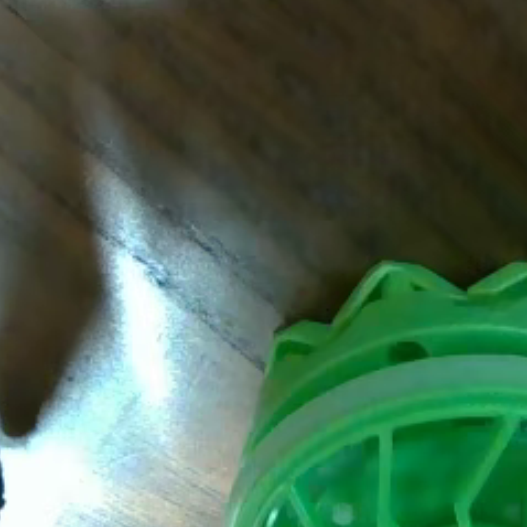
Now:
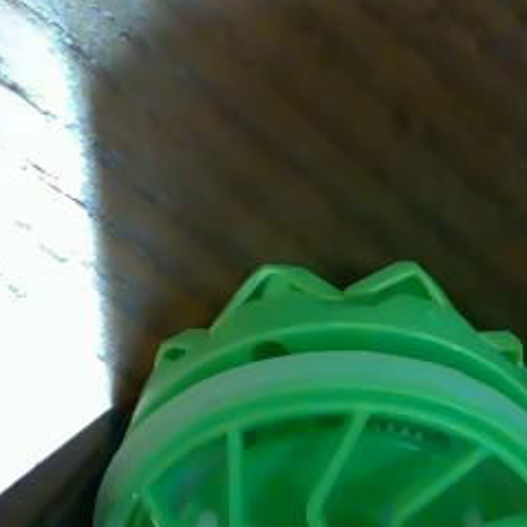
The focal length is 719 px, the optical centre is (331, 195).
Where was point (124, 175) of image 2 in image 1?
[281, 169]
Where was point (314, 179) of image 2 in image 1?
[468, 181]
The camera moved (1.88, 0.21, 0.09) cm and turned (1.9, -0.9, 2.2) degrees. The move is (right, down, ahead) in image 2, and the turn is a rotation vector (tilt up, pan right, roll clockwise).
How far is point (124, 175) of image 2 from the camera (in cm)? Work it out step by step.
Same point in image 1: (281, 169)
Lens distortion: small
Corrected for the turn = (281, 169) rotated by (-1.9, 0.9, -2.2) degrees = (292, 195)
Shift in x = 292 - 124 = 168 px
Pixels from centre = 292 - 331 = -39 px
Depth = (focal length * move right - pixels from centre * move ahead) / shift = (719 * 1.88 - (-39) * 0.09) / 168 = (1351.72 - (-3.51)) / 168 = 1355.23 / 168 = 8.1 cm
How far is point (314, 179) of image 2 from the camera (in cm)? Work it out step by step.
Same point in image 1: (468, 181)
Lens distortion: small
Corrected for the turn = (468, 181) rotated by (-1.9, 0.9, -2.2) degrees = (480, 199)
Shift in x = 480 - 314 = 166 px
Pixels from centre = 480 - 331 = 149 px
Depth = (focal length * move right - pixels from centre * move ahead) / shift = (719 * 1.88 - 149 * 0.09) / 166 = (1351.72 - 13.41) / 166 = 1338.31 / 166 = 8.1 cm
